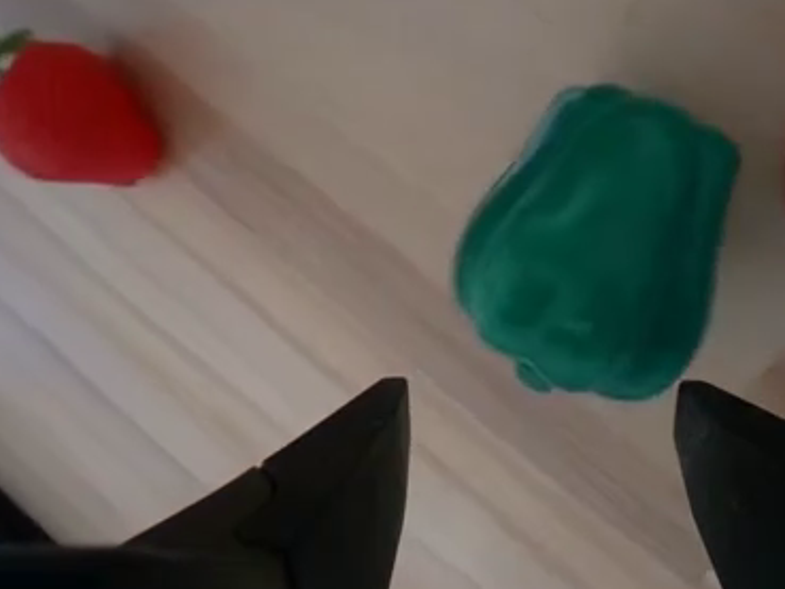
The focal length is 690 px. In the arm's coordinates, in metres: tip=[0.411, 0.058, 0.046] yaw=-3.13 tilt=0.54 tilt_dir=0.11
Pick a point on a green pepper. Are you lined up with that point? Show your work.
Green pepper: at (603, 237)
Where the gripper would land: (564, 404)
Error right in the image ≈ 0.002 m
Error up in the image ≈ 0.028 m
Image right, in the arm's axes = (cos(yaw), sin(yaw)) = (cos(-3.13), sin(-3.13)) = (-1.000, -0.012)
Image up, in the arm's axes = (-sin(yaw), cos(yaw)) = (0.012, -1.000)
Move = error right × image right + error up × image up = 0.002 × (-1.000, -0.012) + 0.028 × (0.012, -1.000) = (-0.002, -0.028) m
Goal = tip + move = (0.411, 0.058) + (-0.002, -0.028) = (0.409, 0.030) m
Length of the move = √((-0.002)² + (-0.028)²) = 0.028 m
Lined up (within 0.02 m)? 0.028 ≥ 0.02, so no
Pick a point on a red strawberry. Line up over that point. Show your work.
Red strawberry: at (73, 113)
Where the gripper would land: (564, 404)
Error right in the image ≈ -0.151 m
Error up in the image ≈ 0.035 m
Image right, in the arm's axes = (cos(yaw), sin(yaw)) = (cos(-3.13), sin(-3.13)) = (-1.000, -0.012)
Image up, in the arm's axes = (-sin(yaw), cos(yaw)) = (0.012, -1.000)
Move = error right × image right + error up × image up = -0.151 × (-1.000, -0.012) + 0.035 × (0.012, -1.000) = (0.151, -0.033) m
Goal = tip + move = (0.411, 0.058) + (0.151, -0.033) = (0.562, 0.025) m
Length of the move = √(0.151² + (-0.033)²) = 0.155 m
Lined up already (within 0.02 m)? 0.155 ≥ 0.02, so no
